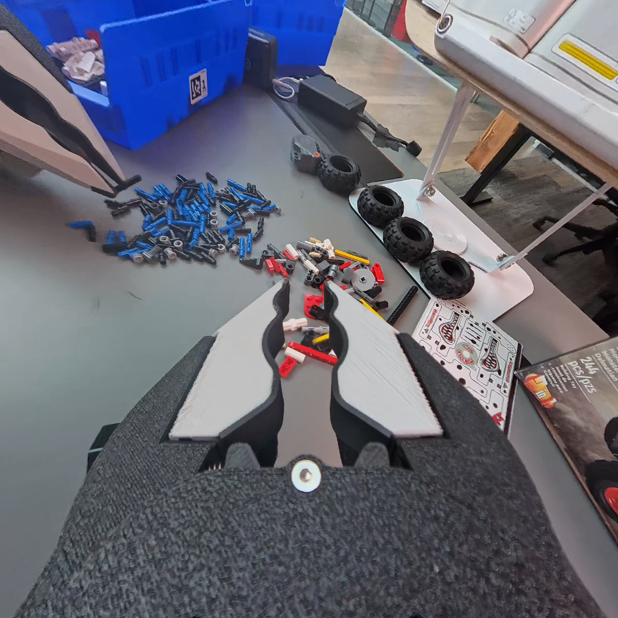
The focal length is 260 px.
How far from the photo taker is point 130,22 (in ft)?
0.715

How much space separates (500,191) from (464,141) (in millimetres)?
693

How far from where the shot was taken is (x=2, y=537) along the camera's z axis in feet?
0.419

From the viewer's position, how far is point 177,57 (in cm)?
28.0

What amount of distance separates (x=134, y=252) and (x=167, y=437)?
0.211 metres

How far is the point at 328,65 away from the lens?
8.441 ft

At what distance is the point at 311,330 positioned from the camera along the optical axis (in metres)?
0.217

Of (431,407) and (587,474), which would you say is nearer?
(431,407)

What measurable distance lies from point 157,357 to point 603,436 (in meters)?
0.329

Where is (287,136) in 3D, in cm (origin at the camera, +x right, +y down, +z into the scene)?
(-3.1, -25.5, 38.2)

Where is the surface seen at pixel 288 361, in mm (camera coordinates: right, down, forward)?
(-16, 42, 204)

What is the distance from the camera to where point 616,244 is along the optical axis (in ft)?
5.103

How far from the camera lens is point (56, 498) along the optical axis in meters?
0.139

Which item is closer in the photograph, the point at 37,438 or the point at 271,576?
the point at 271,576

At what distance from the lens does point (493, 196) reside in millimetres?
1944

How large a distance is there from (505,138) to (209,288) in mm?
2536

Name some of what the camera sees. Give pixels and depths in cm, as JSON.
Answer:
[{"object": "grey motor block", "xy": [304, 154], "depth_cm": 32.6}, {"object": "black pin", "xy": [128, 182], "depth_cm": 22.5}, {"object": "sticker sheet", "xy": [468, 351], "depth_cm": 25.0}]

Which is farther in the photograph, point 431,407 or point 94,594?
point 431,407
